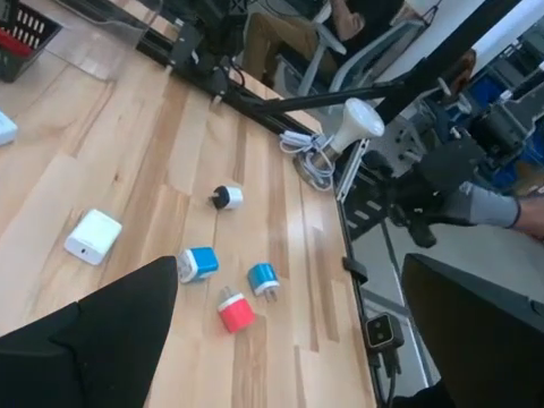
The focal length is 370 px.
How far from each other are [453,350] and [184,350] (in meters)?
0.349

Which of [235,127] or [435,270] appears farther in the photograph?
[235,127]

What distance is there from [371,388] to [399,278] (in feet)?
7.428

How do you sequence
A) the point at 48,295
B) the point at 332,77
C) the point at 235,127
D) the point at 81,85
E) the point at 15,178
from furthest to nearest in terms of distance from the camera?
the point at 332,77
the point at 235,127
the point at 81,85
the point at 15,178
the point at 48,295

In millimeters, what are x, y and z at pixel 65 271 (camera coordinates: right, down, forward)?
(-205, 67, 356)

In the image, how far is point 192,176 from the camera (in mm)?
557

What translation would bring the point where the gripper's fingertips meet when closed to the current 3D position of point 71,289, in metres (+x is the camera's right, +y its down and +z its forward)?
(-0.202, 0.063, 0.240)

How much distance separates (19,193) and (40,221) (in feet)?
0.125

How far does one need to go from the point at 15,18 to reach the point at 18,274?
0.362m

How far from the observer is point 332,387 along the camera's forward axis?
477mm

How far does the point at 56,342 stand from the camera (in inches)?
2.25

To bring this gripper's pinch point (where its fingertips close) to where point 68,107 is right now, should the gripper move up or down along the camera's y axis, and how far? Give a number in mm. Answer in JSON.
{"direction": "up", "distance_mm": 151}

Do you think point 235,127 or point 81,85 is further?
point 235,127

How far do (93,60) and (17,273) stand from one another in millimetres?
385

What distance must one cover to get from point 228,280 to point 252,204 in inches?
6.46

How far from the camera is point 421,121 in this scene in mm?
4420

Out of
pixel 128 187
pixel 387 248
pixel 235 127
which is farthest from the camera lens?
pixel 387 248

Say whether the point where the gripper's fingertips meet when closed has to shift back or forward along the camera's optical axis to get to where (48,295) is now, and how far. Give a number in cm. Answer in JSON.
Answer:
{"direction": "forward", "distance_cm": 22.3}

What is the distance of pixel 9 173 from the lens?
14.90 inches

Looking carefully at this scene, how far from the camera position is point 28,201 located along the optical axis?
37.4 cm

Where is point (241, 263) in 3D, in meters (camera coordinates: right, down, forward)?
(-0.042, 0.083, 0.511)

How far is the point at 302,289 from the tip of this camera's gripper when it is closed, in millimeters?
461

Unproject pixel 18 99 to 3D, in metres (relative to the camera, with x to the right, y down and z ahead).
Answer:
(-0.313, -0.130, 0.442)

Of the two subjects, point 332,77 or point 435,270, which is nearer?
point 435,270

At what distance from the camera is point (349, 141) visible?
729 mm

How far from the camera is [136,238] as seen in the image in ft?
1.409

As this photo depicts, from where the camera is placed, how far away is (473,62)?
412.8 cm
